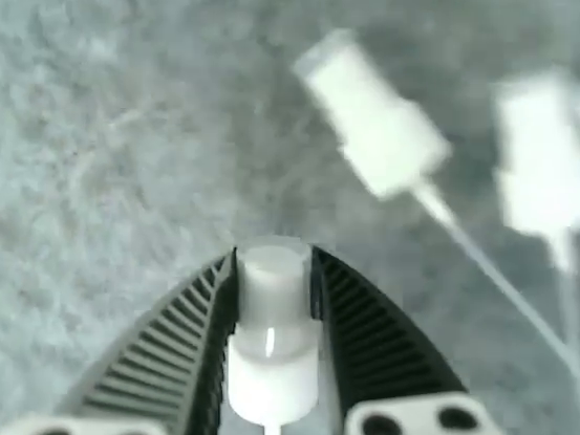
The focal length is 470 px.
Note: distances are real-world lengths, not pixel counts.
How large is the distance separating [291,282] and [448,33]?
0.077 m

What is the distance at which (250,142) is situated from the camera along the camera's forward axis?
0.439 ft

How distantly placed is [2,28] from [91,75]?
27 millimetres

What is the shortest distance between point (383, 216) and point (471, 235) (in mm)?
26

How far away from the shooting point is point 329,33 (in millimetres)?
125

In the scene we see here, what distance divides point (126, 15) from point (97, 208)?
0.056 metres

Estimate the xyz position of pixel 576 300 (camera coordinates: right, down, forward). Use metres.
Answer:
(0.085, 0.025, 0.140)

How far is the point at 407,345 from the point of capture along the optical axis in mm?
95

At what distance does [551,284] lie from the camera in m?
0.139

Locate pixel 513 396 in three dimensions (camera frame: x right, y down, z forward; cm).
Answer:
(7.1, 5.7, 15.0)

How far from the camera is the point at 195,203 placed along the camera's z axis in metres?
0.140

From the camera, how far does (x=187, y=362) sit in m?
0.092

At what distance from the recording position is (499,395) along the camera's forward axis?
5.93 inches

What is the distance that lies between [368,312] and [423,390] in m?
0.024

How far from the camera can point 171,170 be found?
5.45 inches

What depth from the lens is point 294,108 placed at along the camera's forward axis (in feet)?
0.428

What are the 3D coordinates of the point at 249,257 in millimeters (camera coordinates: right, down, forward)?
(-11, 10, 124)

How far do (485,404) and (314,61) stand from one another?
119 mm
